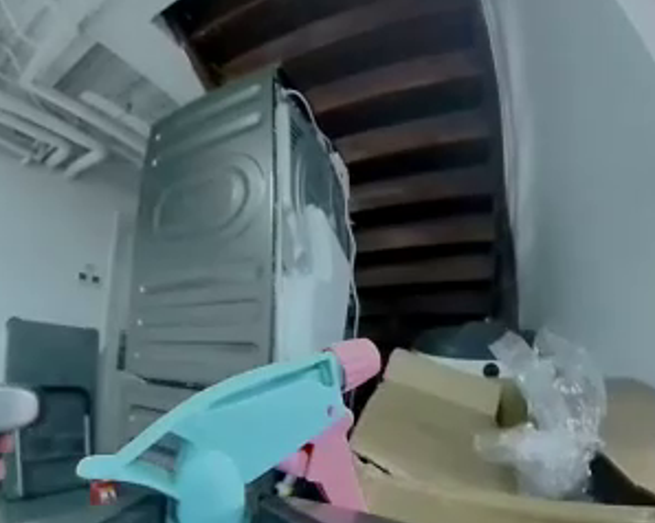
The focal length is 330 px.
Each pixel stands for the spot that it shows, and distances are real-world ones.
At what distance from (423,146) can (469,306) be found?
104.4 centimetres

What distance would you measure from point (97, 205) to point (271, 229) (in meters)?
2.086

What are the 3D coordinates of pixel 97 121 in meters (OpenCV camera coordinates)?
(-1.244, -0.873, 1.581)

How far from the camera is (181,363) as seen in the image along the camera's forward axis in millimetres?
701

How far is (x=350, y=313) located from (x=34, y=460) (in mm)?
1875

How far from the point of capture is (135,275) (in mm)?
824

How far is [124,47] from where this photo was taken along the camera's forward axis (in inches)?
49.75

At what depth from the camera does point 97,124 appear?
1591 mm

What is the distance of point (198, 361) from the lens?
0.688 metres

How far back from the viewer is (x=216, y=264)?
73.9 centimetres

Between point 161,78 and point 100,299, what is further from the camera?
point 100,299

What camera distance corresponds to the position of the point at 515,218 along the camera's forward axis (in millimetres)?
1939

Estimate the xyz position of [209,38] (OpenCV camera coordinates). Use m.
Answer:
(-0.473, -1.059, 1.380)

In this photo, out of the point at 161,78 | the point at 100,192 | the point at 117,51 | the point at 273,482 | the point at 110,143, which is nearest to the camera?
the point at 273,482

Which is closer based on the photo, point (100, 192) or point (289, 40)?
point (289, 40)

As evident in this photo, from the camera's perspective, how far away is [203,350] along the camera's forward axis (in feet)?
2.265

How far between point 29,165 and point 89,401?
1.640 m

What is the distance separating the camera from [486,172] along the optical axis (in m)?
1.684

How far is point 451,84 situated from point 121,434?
180.4 centimetres

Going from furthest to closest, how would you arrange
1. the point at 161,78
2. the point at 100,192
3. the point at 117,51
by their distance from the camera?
the point at 100,192
the point at 161,78
the point at 117,51

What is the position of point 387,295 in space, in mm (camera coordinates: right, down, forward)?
(407, 221, 2282)

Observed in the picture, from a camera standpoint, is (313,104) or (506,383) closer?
(506,383)

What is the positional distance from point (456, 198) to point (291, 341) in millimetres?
1393
